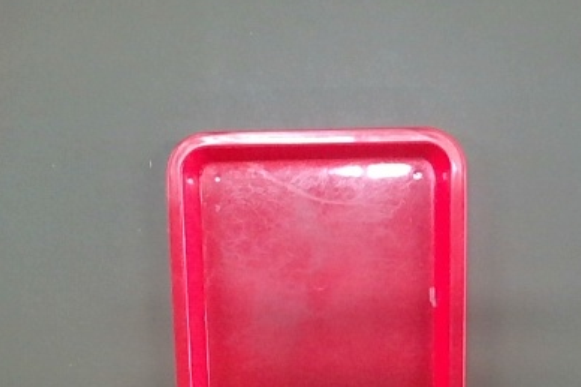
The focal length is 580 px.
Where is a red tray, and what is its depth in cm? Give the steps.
Location: (318, 243)
Opposite edges: (174, 309), (463, 309)
Apparent size = 463 - 174 = 289 px
True size ≈ 26.3 cm
Distance from the camera = focal length * true size / apparent size = 580 * 26.3 / 289 = 52.8 cm
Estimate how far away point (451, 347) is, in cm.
53.2
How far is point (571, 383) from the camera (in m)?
0.556
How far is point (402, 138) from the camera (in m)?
0.510
